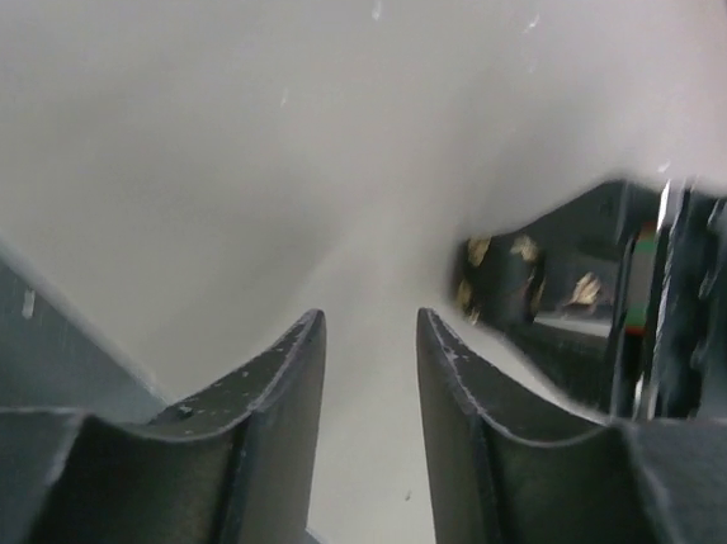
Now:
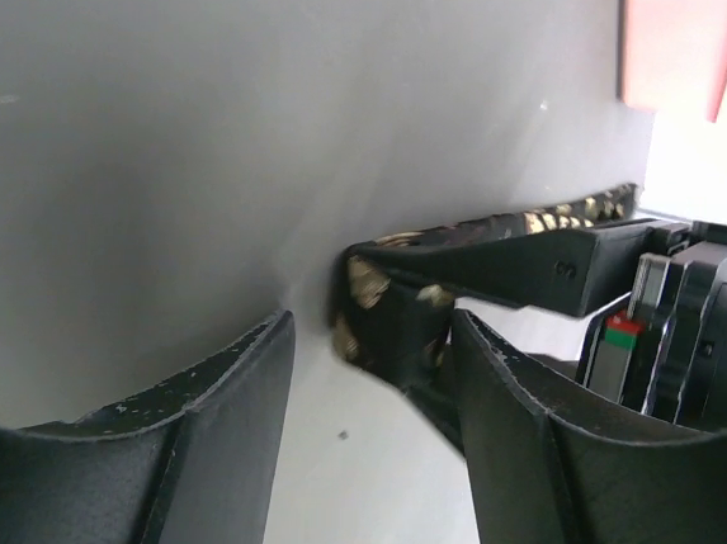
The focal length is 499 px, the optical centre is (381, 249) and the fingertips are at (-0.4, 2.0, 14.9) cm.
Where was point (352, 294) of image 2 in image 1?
[469, 258]
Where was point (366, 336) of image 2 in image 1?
[475, 290]
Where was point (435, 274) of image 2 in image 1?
[526, 232]
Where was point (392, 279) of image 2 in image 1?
[492, 241]
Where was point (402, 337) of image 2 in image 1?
[499, 284]
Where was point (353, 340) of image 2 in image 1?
[469, 292]
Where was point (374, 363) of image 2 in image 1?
[482, 306]
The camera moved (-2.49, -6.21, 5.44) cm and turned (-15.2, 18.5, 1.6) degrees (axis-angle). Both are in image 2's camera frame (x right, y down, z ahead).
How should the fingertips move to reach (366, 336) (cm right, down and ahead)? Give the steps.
Match in image 1: (475, 290)
Lens distortion: small
Without the rotation = (475, 290) rotated by (15.2, -18.5, -1.6) degrees = (311, 155)
Disparity in y = 155 − 336 = -181 px
Pixels from centre = 155 − 249 = -94 px
Depth = (focal length × move down − pixels from centre × move ahead) / disparity = (499 × (-6.21) − (-94) × 5.44) / (-181) = (-3098.79 − (-511.36)) / (-181) = -2587.43 / (-181) = 14.3 cm
Right of the camera = (x − centre x) × depth / focal length = (366 − 381) × 14.3 / 499 = -0.4 cm
Down from the camera = (y − centre y) × depth / focal length = (336 − 249) × 14.3 / 499 = 2.5 cm
Offset = (right, down, depth) − fingertips = (-0.4, 2.5, 14.3) − (-0.4, 2.0, 14.9) = (0.0, 0.5, -0.6) cm
Between the fingers? yes
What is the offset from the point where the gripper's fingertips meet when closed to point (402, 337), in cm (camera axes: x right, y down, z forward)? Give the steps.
Match in image 1: (499, 284)
Lens distortion: small
Without the rotation = (499, 284) rotated by (15.2, -18.5, -1.6) degrees = (334, 149)
Disparity in y = 149 − 337 = -188 px
Pixels from centre = 149 − 249 = -100 px
Depth = (focal length × move down − pixels from centre × move ahead) / disparity = (499 × (-6.21) − (-100) × 5.44) / (-188) = (-3098.79 − (-544)) / (-188) = -2554.79 / (-188) = 13.6 cm
Right of the camera = (x − centre x) × depth / focal length = (402 − 381) × 13.6 / 499 = 0.6 cm
Down from the camera = (y − centre y) × depth / focal length = (337 − 249) × 13.6 / 499 = 2.4 cm
Offset = (right, down, depth) − fingertips = (0.6, 2.4, 13.6) − (-0.4, 2.0, 14.9) = (1.0, 0.4, -1.3) cm
Between the fingers? yes
